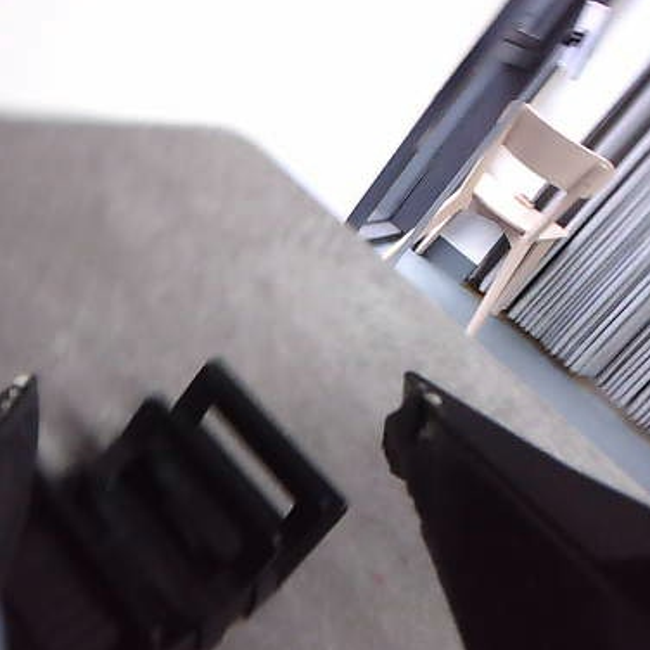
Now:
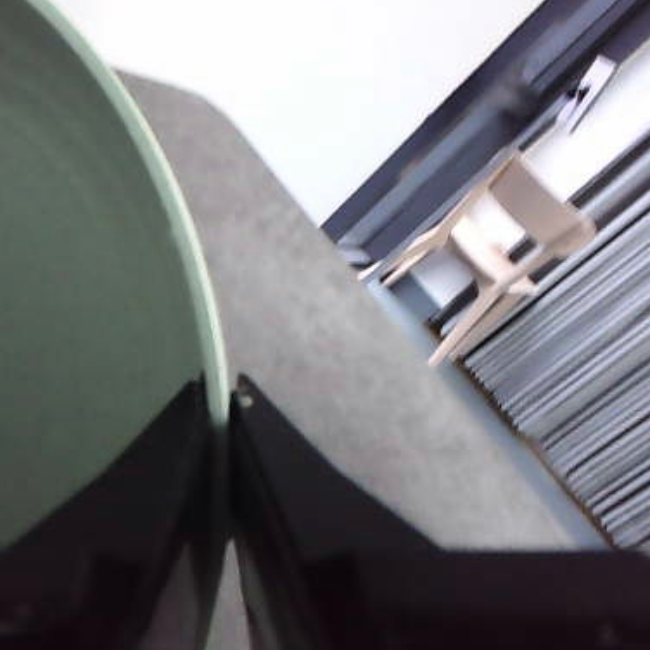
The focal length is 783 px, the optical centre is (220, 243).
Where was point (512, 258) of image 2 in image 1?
[537, 207]
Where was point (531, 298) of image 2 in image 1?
[562, 242]
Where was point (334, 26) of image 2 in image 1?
[336, 43]
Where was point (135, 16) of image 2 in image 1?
[165, 77]
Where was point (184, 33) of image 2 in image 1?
[207, 81]
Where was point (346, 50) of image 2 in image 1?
[350, 61]
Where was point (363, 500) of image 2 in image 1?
on the gripper
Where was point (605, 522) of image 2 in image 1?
out of view
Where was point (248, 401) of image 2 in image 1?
on the gripper
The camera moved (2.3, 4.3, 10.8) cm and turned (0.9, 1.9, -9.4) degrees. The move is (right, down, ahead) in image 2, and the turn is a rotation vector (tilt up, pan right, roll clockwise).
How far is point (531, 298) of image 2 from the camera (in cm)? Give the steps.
Same point in image 1: (562, 242)
Lens distortion: small
Corrected for the turn = (562, 242) rotated by (-0.9, -1.9, 9.4) degrees = (526, 307)
Parallax in y = 307 - 298 = 9 px, too small to triangulate
Depth by eye ≈ 279.1 cm
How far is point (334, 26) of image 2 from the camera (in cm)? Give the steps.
Same point in image 1: (336, 43)
Lens distortion: small
Corrected for the turn = (336, 43) rotated by (-0.9, -1.9, 9.4) degrees = (339, 76)
Parallax in y = 76 - 26 = 50 px
Pixels from centre = 76 - 243 = -167 px
Depth = (focal length × move down - pixels from centre × move ahead) / parallax = (783 × 4.3 - (-167) × 10.8) / 50 = (3366.9 - (-1803.6)) / 50 = 5170.5 / 50 = 103.4 cm
